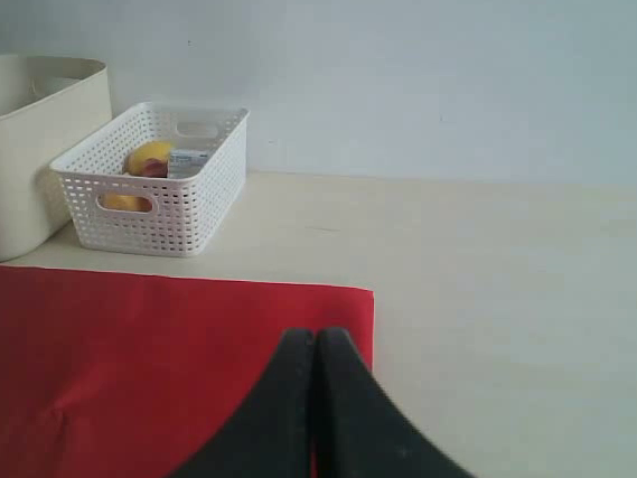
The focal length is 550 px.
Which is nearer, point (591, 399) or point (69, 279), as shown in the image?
point (591, 399)

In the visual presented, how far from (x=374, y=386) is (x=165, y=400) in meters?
0.32

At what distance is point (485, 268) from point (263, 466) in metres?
0.50

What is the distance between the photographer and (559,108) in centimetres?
64.2

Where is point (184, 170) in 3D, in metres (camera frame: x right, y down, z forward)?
(-0.140, -0.071, 0.570)

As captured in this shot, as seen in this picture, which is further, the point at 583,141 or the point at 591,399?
the point at 583,141

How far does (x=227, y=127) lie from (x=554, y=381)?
46.3 cm

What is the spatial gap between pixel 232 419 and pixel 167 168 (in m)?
0.55

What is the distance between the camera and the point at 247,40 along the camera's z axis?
25.03 inches

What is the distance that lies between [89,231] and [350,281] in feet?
0.86

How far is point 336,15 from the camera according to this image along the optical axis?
1.998 ft

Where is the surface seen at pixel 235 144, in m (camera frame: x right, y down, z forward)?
(-0.094, -0.107, 0.622)

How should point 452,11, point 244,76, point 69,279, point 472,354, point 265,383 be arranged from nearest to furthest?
point 265,383
point 472,354
point 69,279
point 452,11
point 244,76

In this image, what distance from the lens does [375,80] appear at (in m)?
0.65

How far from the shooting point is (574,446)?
367 millimetres

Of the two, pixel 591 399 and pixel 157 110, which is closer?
pixel 591 399

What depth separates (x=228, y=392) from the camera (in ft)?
1.27

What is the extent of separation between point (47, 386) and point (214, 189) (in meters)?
0.25

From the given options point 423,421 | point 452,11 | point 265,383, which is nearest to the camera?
point 265,383

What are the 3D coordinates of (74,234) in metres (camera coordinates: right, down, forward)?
(-0.256, -0.005, 0.580)

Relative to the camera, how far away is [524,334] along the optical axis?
45.7cm

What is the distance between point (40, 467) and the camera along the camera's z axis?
0.34 metres

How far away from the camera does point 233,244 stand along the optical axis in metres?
0.57
